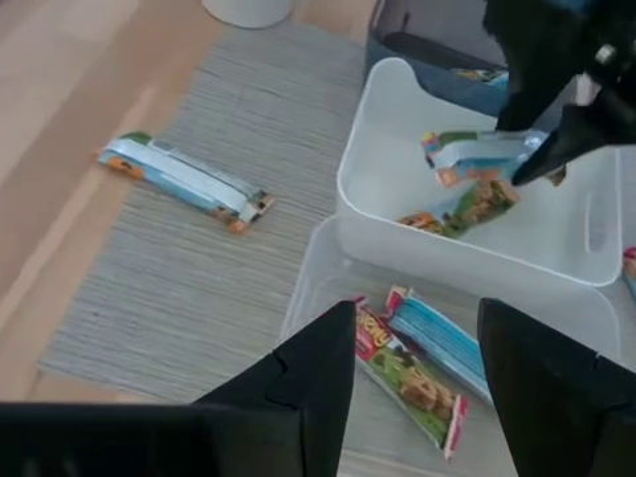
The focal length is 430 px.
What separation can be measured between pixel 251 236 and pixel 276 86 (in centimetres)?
15.4

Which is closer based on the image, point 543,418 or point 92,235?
point 543,418

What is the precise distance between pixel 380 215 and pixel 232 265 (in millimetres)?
126

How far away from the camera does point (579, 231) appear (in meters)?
0.339

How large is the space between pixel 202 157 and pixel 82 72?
5.20 inches

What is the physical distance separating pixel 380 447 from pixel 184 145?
279 mm

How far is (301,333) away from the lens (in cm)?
8.6

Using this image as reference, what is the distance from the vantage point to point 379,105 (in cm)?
35.9

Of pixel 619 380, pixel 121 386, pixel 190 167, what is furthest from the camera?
pixel 190 167

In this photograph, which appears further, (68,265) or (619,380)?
(68,265)

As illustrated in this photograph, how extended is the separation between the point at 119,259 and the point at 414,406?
0.233m

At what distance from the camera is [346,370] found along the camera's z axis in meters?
0.090

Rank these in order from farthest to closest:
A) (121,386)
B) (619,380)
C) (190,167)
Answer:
(190,167)
(121,386)
(619,380)

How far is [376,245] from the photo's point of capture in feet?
0.997

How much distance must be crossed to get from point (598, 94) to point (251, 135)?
264mm

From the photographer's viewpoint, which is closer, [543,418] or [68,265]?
[543,418]

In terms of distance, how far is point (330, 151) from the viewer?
38.2 centimetres

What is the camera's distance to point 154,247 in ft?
1.081

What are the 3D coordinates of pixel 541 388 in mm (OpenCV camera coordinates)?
(37, 25, 67)

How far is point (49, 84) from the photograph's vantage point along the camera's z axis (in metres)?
0.381

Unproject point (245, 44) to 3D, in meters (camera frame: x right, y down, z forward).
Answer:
(-0.068, -0.187, 0.423)

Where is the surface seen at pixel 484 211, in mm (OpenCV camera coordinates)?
(140, -23, 348)

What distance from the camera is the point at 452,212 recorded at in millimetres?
343
